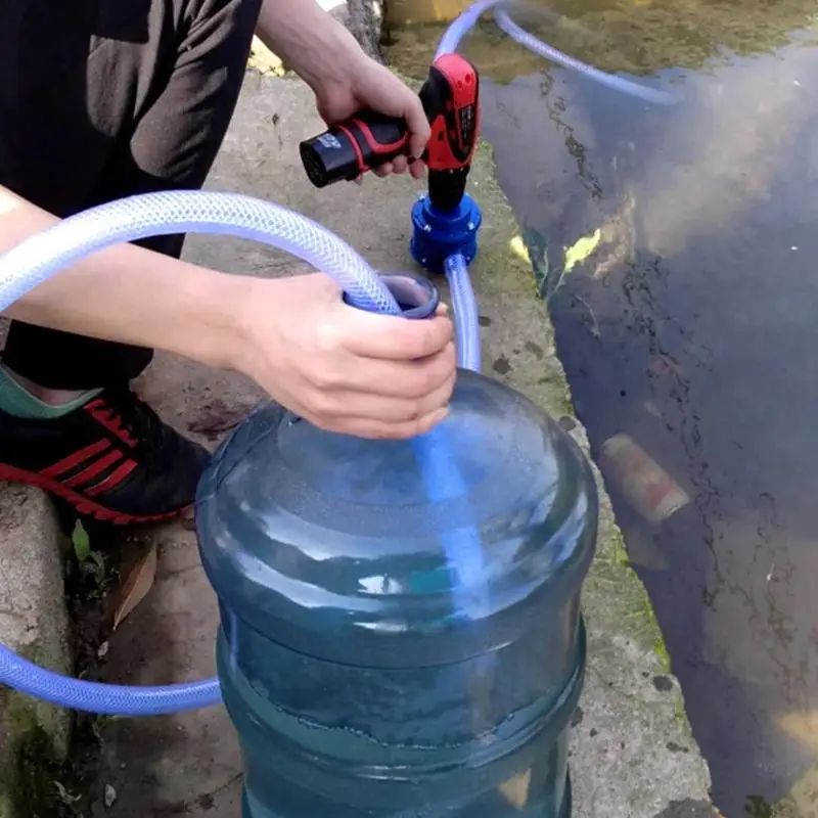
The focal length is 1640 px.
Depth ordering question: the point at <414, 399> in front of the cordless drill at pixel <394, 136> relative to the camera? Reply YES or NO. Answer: YES
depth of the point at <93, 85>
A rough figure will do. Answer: 124cm
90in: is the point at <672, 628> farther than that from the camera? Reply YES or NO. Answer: NO
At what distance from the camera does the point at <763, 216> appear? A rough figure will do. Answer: 199cm
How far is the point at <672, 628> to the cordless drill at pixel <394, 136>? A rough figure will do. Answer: 53cm
